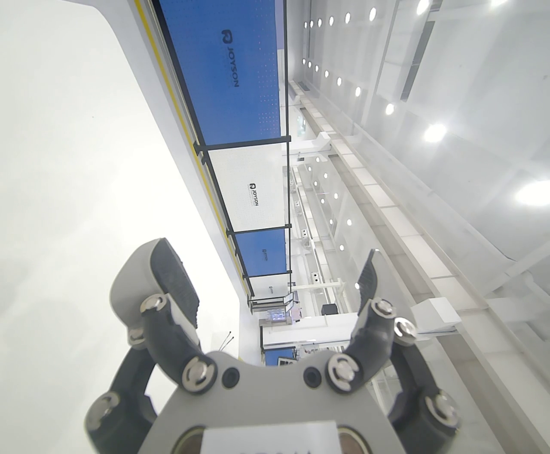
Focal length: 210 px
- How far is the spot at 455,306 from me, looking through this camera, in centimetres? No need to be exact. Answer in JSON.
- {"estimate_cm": 288}
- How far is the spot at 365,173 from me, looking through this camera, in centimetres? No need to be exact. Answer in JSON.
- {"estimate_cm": 461}
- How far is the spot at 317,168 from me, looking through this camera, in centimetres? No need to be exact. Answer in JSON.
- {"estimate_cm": 633}
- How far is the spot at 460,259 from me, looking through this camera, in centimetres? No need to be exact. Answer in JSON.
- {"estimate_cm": 302}
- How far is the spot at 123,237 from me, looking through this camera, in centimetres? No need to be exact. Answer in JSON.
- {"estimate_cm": 27}
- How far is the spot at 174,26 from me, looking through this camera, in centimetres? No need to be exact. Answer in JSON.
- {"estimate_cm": 151}
